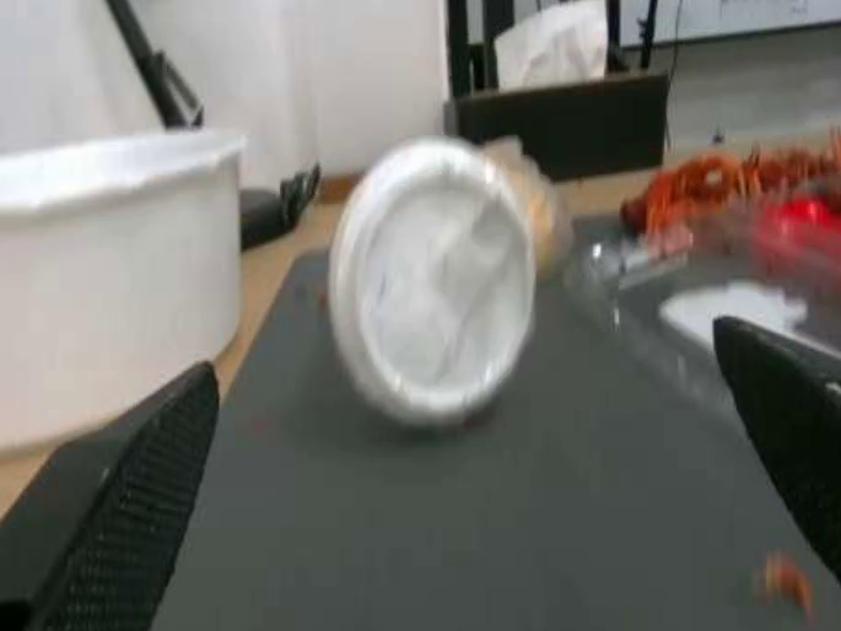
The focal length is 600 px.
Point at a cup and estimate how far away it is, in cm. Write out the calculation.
Position in the image: (434, 281)
Edge pixels: (328, 286), (536, 276)
Span in the image = √((536 - 328)² + (286 - 276)²) = 208 px
True span ≈ 8.2 cm
Depth = focal length × true span / span in the image = 600 × 8.2 / 208 = 23.7 cm
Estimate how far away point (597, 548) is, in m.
0.187
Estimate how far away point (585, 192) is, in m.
0.587
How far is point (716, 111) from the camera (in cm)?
269.1
